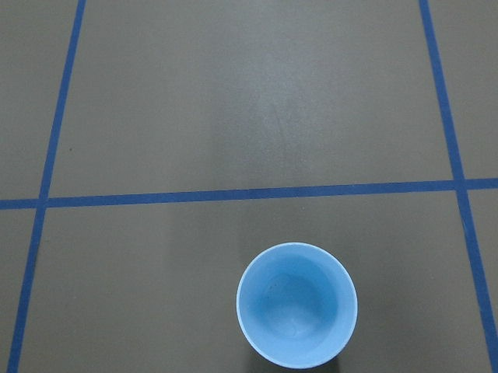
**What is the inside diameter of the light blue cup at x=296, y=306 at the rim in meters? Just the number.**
0.07

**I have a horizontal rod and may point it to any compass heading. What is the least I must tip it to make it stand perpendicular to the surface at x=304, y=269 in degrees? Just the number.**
11

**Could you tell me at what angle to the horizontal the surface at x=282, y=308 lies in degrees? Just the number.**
7

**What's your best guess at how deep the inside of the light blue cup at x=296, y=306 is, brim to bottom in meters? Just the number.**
0.08

